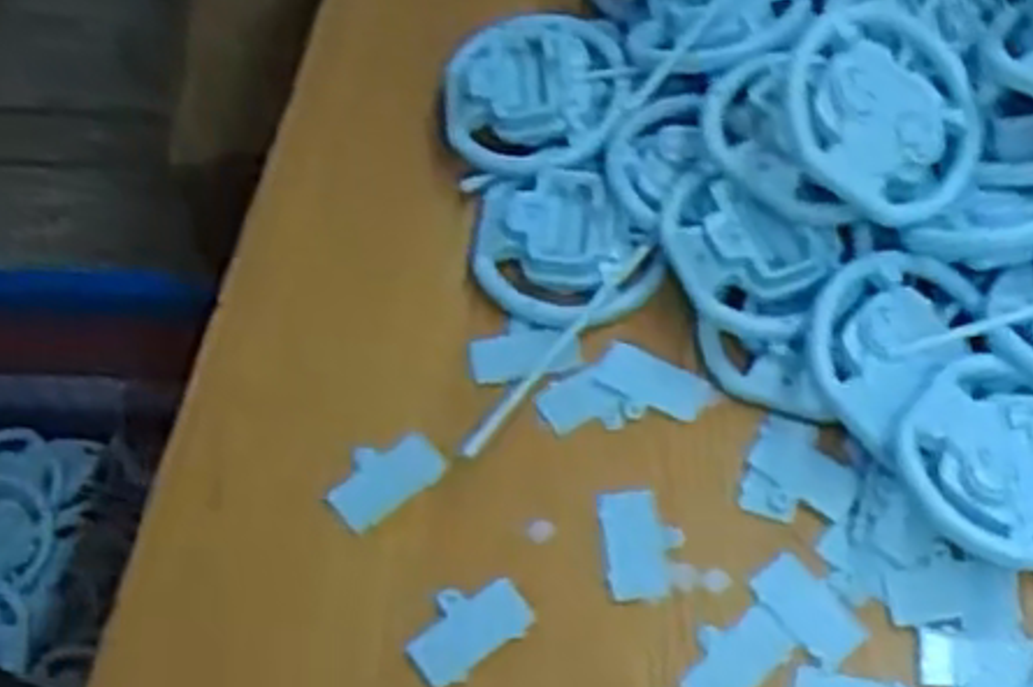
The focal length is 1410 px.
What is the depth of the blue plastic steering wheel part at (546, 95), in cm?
75.3
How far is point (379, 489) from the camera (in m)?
0.656
